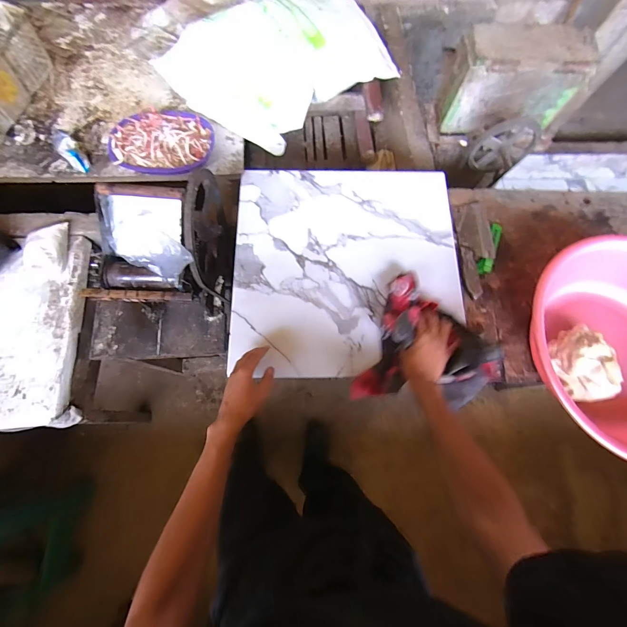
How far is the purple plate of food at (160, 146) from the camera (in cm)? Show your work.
Endpoints: (107, 142), (214, 142)
Real size: about 32.5 cm
Size in pixels = 214 - 107 = 107 px
Focal length: about 320 px
Distance = focal length * real size / size in pixels = 320 * 32.5 / 107 = 97.2 cm
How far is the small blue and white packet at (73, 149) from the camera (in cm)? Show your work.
Endpoints: (53, 133), (89, 171)
Real size: about 16.1 cm
Size in pixels = sqrt((89 - 53)^2 + (171 - 133)^2) = 52 px
Distance = focal length * real size / size in pixels = 320 * 16.1 / 52 = 99.1 cm
